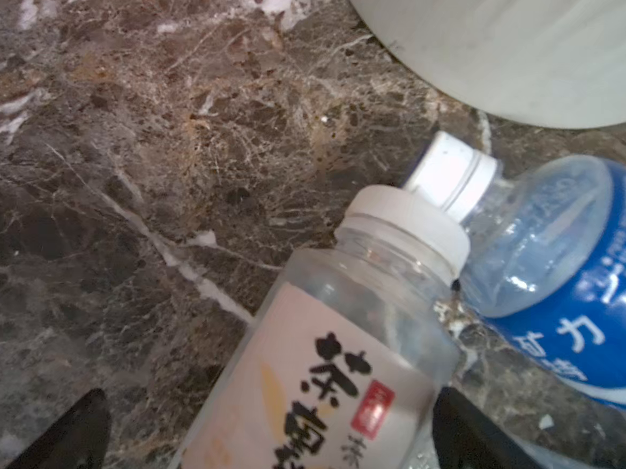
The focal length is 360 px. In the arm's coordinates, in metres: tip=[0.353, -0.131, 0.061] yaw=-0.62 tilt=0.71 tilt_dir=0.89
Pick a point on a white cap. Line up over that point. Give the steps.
White cap: pixel (455, 173)
Spot straight below the gripper: (264, 409)
Offset right in the picture ≈ 0.060 m
Offset up in the picture ≈ 0.062 m
Picture right, in the arm's axes = (cos(yaw), sin(yaw)) = (cos(-0.62), sin(-0.62)) = (0.814, -0.581)
Picture up, in the arm's axes = (-sin(yaw), cos(yaw)) = (0.581, 0.814)
Move = offset right × picture right + offset up × picture up = 0.060 × (0.814, -0.581) + 0.062 × (0.581, 0.814) = (0.085, 0.016) m
New position = tip + move = (0.353, -0.131) + (0.085, 0.016) = (0.438, -0.115) m
Length of the move = √(0.085² + 0.016²) = 0.086 m
Lined up before the move (within 0.02 m)? 0.086 ≥ 0.02, so no
